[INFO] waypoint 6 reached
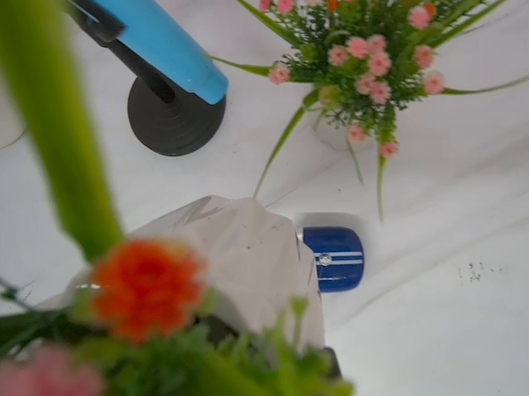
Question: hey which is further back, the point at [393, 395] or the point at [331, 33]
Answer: The point at [393, 395].

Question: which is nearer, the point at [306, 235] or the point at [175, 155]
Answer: The point at [306, 235].

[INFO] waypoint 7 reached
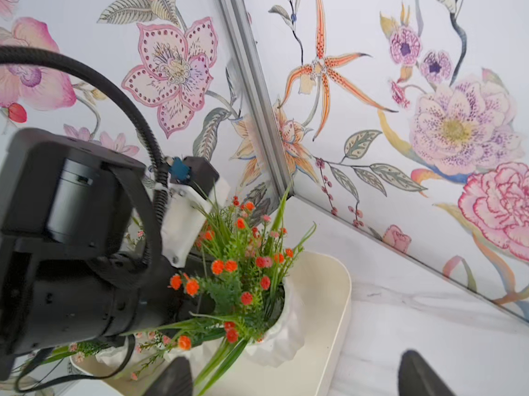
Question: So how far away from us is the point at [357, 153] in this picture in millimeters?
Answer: 465 mm.

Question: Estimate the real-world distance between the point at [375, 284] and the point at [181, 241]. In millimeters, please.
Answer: 328 mm.

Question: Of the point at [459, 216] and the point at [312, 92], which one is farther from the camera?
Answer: The point at [312, 92].

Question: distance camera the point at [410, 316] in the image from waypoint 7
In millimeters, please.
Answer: 417 mm.

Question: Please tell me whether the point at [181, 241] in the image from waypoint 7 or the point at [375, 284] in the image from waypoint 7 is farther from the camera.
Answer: The point at [375, 284] in the image from waypoint 7.

